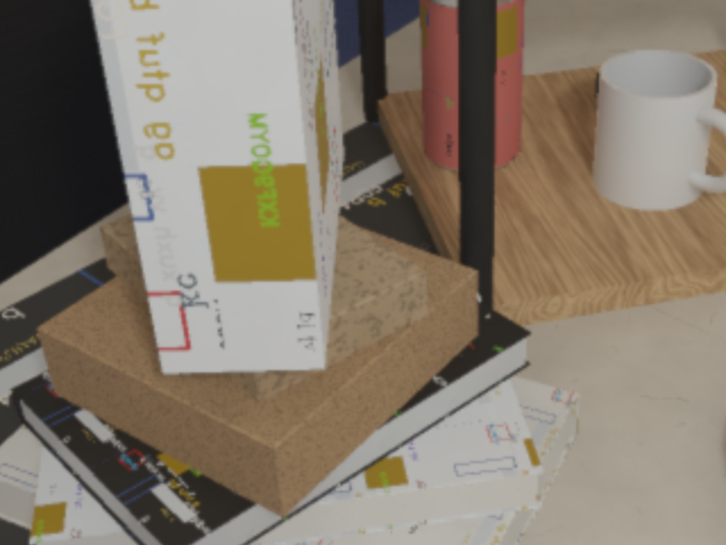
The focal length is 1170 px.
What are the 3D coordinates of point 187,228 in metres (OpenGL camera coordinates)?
(-0.060, 0.015, -0.403)

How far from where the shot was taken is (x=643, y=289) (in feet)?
2.20

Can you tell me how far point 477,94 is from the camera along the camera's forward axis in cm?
56.9

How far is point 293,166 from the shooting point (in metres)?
0.39

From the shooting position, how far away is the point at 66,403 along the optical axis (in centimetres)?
52.6

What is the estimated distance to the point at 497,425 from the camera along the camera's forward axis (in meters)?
0.53

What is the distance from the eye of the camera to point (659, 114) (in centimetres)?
69.0

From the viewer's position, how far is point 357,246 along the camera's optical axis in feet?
1.66

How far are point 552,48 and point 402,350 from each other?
549mm

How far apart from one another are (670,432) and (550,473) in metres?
0.07

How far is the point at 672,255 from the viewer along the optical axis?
27.00 inches

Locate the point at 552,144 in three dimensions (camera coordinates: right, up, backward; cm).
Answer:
(13.0, 8.8, -80.4)
